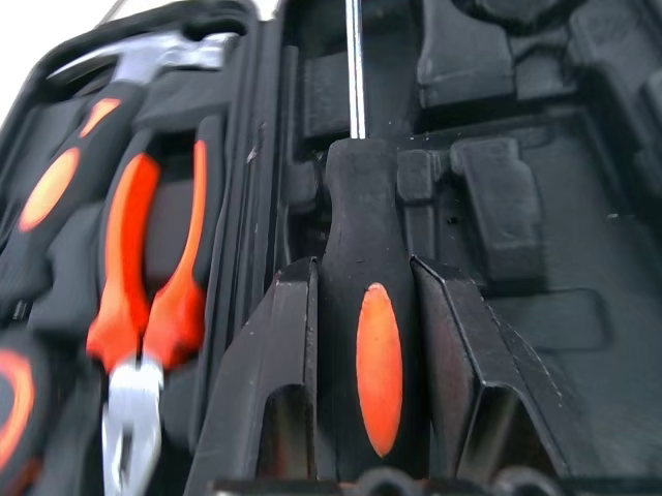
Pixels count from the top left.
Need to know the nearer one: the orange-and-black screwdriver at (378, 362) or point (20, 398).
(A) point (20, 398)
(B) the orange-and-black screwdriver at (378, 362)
(B) the orange-and-black screwdriver at (378, 362)
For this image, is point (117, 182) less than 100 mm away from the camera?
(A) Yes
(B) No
(B) No
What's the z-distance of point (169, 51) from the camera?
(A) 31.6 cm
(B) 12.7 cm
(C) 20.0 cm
(C) 20.0 cm
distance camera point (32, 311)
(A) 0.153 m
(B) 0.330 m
(A) 0.153 m
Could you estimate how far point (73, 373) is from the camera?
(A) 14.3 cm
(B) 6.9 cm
(A) 14.3 cm
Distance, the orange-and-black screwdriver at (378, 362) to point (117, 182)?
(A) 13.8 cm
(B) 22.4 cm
(A) 13.8 cm
